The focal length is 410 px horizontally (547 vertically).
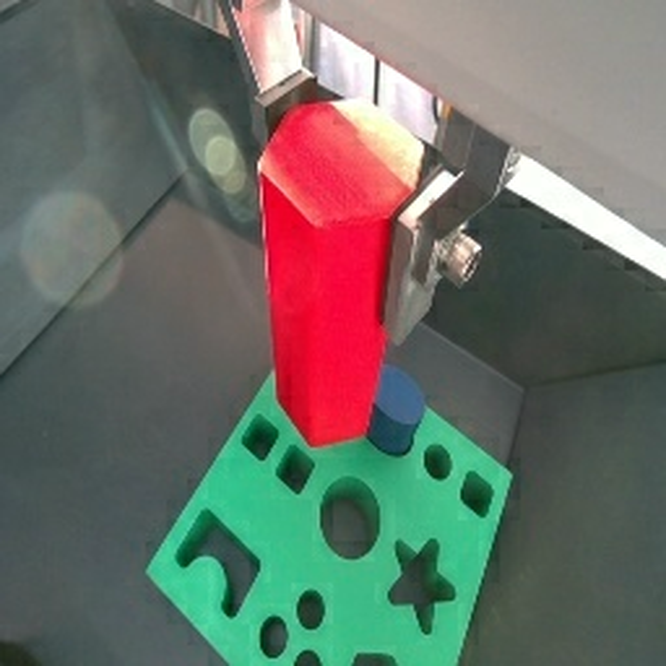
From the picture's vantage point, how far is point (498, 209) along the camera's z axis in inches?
15.58

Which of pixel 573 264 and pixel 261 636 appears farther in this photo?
pixel 573 264

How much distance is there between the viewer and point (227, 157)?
1.737ft

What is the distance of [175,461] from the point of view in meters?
0.403

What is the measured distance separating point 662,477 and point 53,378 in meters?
0.575

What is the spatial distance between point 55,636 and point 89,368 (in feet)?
0.632

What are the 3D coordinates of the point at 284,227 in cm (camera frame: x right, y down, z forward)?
(-1.3, -2.4, 12.6)

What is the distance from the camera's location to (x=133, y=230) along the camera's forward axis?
0.520 m

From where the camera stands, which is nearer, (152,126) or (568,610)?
(568,610)

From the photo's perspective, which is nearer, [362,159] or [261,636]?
[362,159]

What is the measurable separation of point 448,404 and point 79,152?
0.486 metres

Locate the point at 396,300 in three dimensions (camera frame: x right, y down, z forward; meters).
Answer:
(0.022, -0.008, 0.126)

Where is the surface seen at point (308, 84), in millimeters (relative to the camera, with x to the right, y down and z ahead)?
(-6, -66, 142)

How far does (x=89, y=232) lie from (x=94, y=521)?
25.5 cm

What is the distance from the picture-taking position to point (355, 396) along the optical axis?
6.76 inches

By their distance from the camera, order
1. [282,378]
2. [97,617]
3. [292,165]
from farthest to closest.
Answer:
[97,617] > [282,378] > [292,165]

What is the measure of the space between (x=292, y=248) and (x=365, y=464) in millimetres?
268

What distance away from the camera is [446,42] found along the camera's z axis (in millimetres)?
73

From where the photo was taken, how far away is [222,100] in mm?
496

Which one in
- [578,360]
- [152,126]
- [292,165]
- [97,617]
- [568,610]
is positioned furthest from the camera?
[152,126]

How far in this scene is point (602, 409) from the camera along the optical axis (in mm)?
393

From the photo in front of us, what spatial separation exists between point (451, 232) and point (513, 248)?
337mm

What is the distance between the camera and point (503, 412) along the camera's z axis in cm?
45.7
